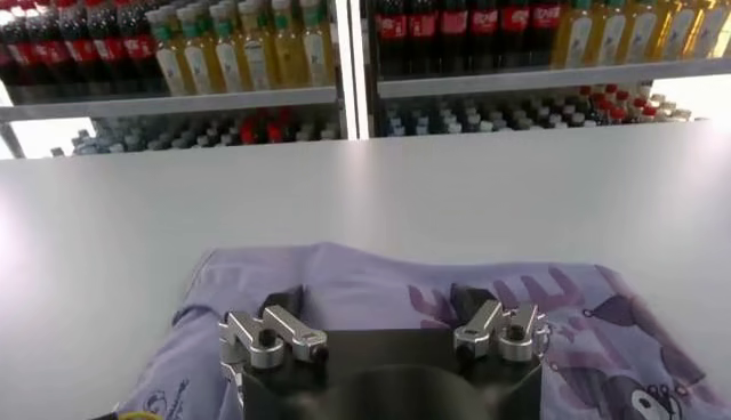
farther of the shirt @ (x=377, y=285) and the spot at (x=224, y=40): The spot at (x=224, y=40)
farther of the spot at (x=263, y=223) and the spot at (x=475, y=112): The spot at (x=475, y=112)
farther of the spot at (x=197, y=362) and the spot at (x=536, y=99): The spot at (x=536, y=99)
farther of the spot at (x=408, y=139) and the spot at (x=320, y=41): The spot at (x=320, y=41)
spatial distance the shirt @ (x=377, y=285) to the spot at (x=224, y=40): 874 mm
